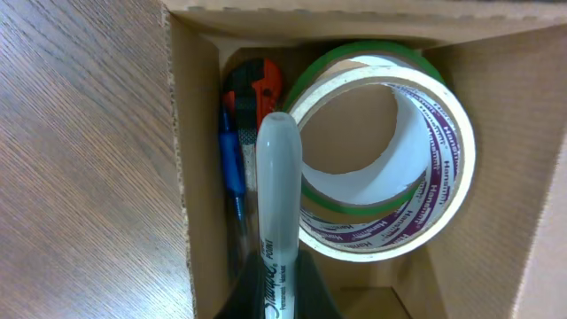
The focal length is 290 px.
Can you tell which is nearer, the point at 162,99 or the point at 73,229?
the point at 162,99

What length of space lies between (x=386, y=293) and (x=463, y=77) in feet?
0.561

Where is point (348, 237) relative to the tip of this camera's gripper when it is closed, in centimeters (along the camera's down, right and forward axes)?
(0.6, 3.5, 5.4)

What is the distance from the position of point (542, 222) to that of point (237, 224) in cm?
16.3

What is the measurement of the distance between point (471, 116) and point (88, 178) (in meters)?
0.238

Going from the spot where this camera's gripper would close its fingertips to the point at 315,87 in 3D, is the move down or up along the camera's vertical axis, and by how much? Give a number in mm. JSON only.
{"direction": "up", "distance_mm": 63}

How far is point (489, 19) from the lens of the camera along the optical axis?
9.5 centimetres

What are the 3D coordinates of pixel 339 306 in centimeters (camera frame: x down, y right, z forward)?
(11.4, 4.5, 22.1)

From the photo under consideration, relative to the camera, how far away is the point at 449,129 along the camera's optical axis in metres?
0.135

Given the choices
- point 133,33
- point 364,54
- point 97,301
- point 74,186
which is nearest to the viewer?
point 364,54

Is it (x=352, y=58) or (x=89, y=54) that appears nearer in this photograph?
(x=352, y=58)

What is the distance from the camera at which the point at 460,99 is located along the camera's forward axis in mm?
154

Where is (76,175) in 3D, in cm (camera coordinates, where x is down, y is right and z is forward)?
(1.1, -13.9, 19.4)

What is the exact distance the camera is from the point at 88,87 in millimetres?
179

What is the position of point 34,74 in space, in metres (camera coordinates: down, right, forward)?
(-0.052, -0.152, 0.175)

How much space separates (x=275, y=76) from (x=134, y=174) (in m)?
0.117

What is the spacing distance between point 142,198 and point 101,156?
0.126ft

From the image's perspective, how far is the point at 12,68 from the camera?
0.174 m

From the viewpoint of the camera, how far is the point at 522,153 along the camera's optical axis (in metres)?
0.122

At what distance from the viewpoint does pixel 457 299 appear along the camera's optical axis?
0.540ft

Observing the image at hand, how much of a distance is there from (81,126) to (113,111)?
2.4 cm

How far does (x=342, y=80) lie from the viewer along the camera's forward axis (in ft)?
0.366

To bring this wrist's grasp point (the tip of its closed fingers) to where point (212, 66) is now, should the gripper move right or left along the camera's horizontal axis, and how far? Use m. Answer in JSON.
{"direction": "left", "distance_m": 0.036}

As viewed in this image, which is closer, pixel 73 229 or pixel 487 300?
pixel 487 300

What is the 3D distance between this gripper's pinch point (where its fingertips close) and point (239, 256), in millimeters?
124

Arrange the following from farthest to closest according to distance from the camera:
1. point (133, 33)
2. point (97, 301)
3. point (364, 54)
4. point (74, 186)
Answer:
point (97, 301) → point (74, 186) → point (133, 33) → point (364, 54)

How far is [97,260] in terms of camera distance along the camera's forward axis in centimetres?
21.3
